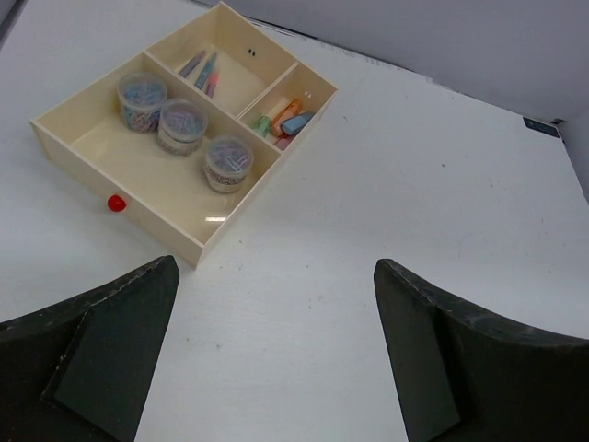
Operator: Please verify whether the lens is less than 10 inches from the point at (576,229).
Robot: no
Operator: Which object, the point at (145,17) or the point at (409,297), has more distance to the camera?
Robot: the point at (145,17)
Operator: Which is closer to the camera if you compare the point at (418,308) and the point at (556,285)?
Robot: the point at (418,308)
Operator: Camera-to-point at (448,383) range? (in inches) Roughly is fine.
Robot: 3 inches
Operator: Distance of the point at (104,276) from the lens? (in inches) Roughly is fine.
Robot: 16 inches
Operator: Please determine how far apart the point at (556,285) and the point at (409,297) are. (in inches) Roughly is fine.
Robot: 27 inches
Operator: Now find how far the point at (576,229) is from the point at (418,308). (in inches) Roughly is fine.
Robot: 33 inches
